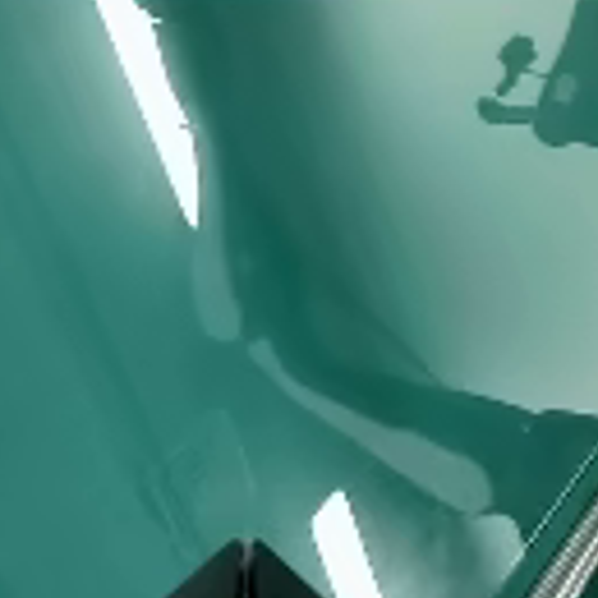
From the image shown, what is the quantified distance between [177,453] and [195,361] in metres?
0.039

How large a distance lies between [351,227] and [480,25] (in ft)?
0.463

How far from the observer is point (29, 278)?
39.6 cm

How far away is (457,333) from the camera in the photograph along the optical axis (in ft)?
1.943

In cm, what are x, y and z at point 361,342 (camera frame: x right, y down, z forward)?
(3.0, 2.1, 53.4)

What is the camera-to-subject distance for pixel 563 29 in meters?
0.643

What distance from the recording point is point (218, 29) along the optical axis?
45.4 centimetres

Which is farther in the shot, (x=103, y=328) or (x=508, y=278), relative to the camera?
(x=508, y=278)

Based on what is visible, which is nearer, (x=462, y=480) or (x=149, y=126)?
(x=149, y=126)

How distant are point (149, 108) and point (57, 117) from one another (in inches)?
1.69

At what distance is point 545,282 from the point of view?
650 millimetres

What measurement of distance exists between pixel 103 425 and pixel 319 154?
0.532ft

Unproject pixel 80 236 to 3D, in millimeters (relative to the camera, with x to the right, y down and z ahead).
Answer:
(-81, -23, 411)

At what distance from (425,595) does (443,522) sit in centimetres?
4.1

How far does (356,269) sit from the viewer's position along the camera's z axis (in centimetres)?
52.8

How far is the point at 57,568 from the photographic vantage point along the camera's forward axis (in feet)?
1.351

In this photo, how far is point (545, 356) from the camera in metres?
0.658

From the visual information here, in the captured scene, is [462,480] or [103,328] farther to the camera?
[462,480]

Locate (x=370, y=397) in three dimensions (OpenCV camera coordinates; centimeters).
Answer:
(3.5, 4.9, 54.3)

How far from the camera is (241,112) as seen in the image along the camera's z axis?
18.35 inches

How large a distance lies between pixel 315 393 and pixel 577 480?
0.871 ft
